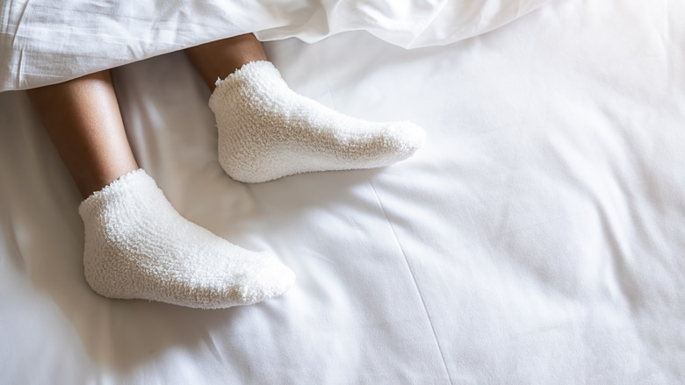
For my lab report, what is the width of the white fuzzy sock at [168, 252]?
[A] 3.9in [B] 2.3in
A
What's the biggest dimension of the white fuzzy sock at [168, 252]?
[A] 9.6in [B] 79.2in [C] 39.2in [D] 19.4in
A
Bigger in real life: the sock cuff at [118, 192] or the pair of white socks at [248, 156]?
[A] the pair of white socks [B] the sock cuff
A
